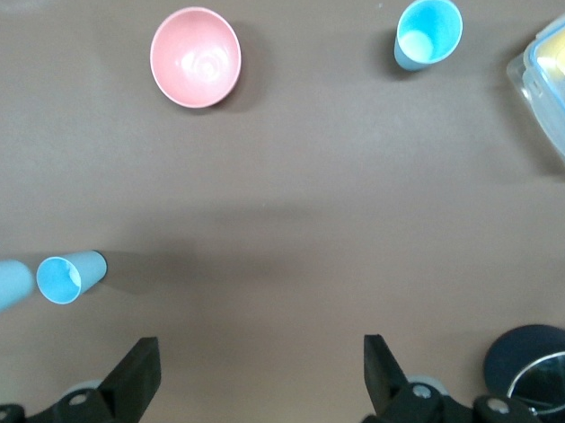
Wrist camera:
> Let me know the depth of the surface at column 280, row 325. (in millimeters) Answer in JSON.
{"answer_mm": 592}
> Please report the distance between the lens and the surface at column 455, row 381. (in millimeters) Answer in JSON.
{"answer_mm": 566}
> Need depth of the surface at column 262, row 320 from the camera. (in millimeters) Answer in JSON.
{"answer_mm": 595}
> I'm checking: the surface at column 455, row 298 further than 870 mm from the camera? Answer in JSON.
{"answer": false}
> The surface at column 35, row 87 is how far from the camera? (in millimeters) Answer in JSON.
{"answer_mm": 586}
